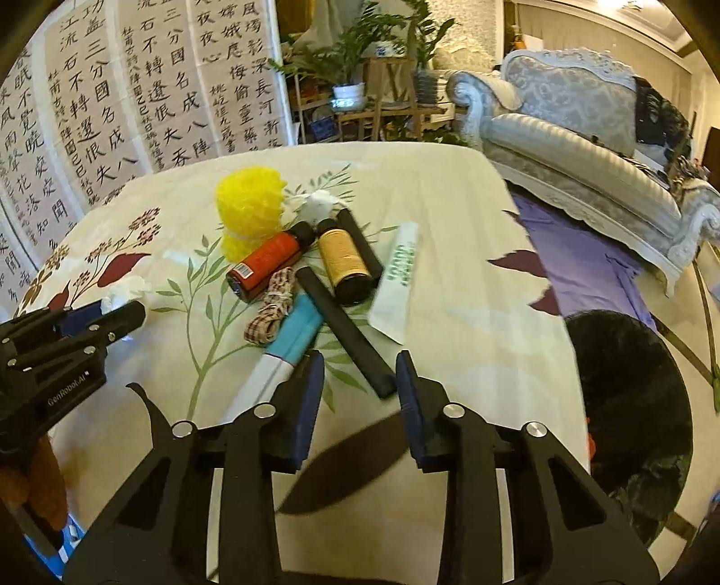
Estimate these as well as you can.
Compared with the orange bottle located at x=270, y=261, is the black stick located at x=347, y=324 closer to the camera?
Yes
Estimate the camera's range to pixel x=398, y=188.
0.261 m
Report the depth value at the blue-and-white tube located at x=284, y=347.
0.139 m
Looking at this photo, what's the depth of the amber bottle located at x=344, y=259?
0.161 m
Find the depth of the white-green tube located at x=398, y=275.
0.161 m
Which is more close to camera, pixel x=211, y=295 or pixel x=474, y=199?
Pixel x=211, y=295
